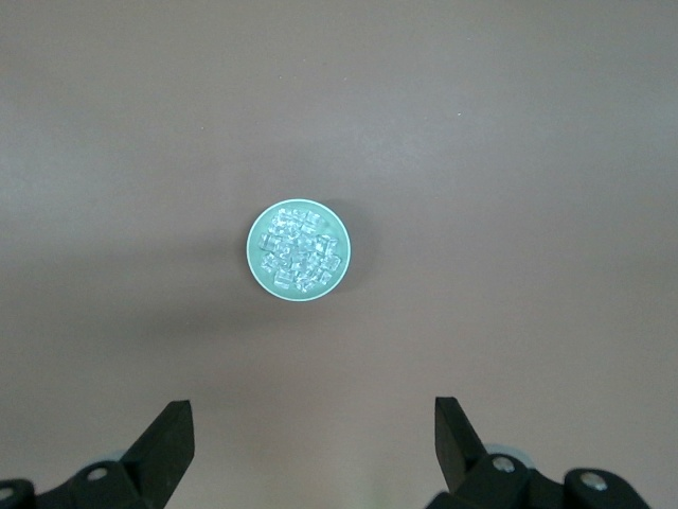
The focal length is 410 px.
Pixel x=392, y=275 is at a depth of 59.5 cm.
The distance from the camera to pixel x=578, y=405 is 64.3 cm.
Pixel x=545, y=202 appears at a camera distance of 58.5 cm.
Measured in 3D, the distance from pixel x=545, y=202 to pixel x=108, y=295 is 64.0 cm.
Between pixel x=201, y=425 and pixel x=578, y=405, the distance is 59.0 cm.
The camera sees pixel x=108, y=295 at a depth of 58.3 cm.
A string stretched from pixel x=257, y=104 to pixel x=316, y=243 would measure 20.2 cm.
